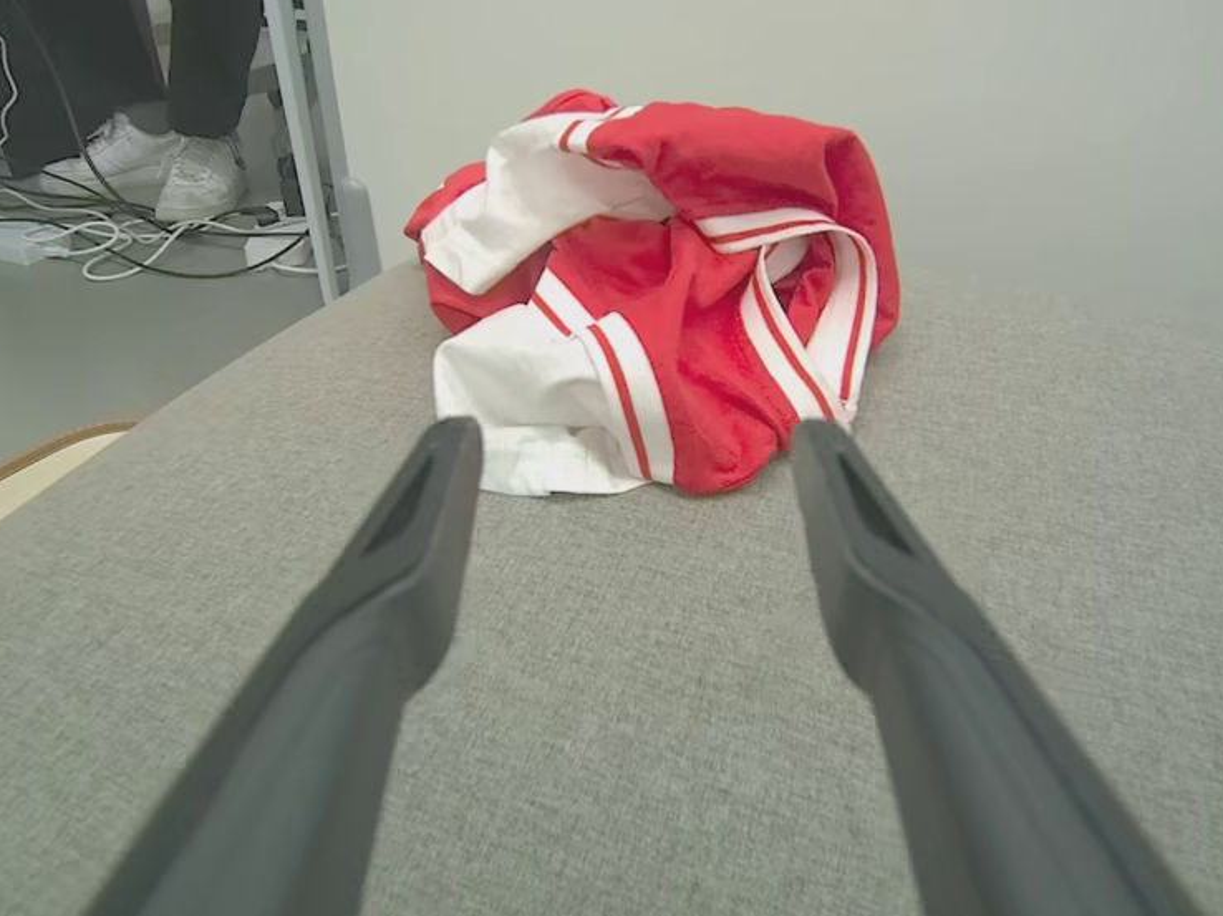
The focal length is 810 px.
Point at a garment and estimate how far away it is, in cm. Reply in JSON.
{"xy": [658, 239], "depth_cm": 31.6}
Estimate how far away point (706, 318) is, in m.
0.305
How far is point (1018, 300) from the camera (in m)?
0.427
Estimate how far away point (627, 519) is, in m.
0.271
